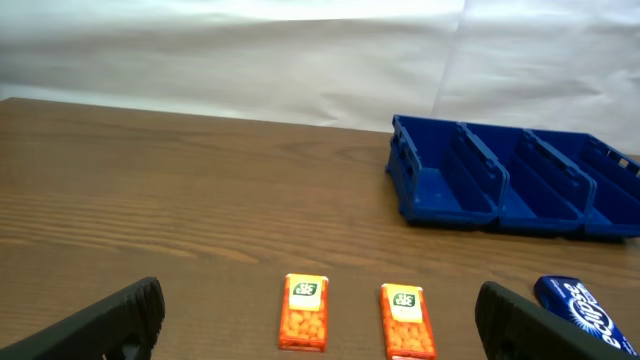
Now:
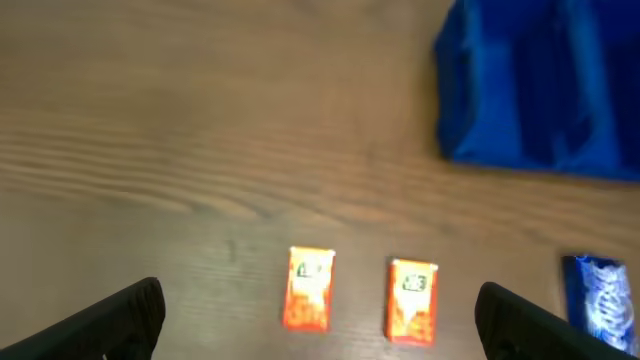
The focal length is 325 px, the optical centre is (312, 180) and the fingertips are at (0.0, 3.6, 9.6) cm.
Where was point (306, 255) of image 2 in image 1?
[301, 278]
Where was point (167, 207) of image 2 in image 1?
[176, 254]
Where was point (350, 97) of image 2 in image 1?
[329, 193]
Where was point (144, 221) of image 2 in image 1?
[154, 264]
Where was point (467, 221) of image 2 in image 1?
[441, 265]
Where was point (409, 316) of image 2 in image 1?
[405, 328]
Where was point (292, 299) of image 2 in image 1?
[289, 314]
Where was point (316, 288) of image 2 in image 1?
[312, 304]
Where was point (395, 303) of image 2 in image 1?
[389, 316]
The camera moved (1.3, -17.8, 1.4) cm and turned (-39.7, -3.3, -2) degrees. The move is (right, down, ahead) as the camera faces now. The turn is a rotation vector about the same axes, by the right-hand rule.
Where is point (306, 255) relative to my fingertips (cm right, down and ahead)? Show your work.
Same point in image 1: (301, 278)
Lens distortion: small
With the camera's turn undone = (301, 278) rotated by (39.7, 3.3, 2) degrees = (321, 42)
Parallax in y = 42 - 255 = -213 px
Pixels from centre = 42 - 180 = -138 px
Depth = (focal length · move down - pixels from centre · move ahead) / parallax = (325 · (-17.8) - (-138) · 1.4) / (-213) = (-5785 - (-193.2)) / (-213) = -5591.8 / (-213) = 26.3 cm
Right of the camera = (x - centre x) · depth / focal length = (306 - 312) · 26.3 / 325 = -0.5 cm
Down from the camera = (y - centre y) · depth / focal length = (255 - 180) · 26.3 / 325 = 6.1 cm
From the fingertips = (right, down, depth) - fingertips = (-0.5, 6.1, 26.3) - (0.0, 3.6, 9.6) = (-0.5, 2.5, 16.7) cm
Would closing now pinch that exact spot? no
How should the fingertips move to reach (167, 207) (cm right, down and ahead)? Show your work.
Same point in image 1: (176, 254)
Lens distortion: small
With the camera's turn undone = (176, 254) rotated by (39.7, 3.3, 2) degrees = (188, 11)
Parallax in y = 11 - 207 = -196 px
Pixels from centre = 11 - 180 = -169 px
Depth = (focal length · move down - pixels from centre · move ahead) / parallax = (325 · (-17.8) - (-169) · 1.4) / (-196) = (-5785 - (-236.6)) / (-196) = -5548.4 / (-196) = 28.3 cm
Right of the camera = (x - centre x) · depth / focal length = (167 - 312) · 28.3 / 325 = -12.6 cm
Down from the camera = (y - centre y) · depth / focal length = (207 - 180) · 28.3 / 325 = 2.4 cm
From the fingertips = (right, down, depth) - fingertips = (-12.6, 2.4, 28.3) - (0.0, 3.6, 9.6) = (-12.6, -1.2, 18.7) cm
Would closing now pinch that exact spot? no
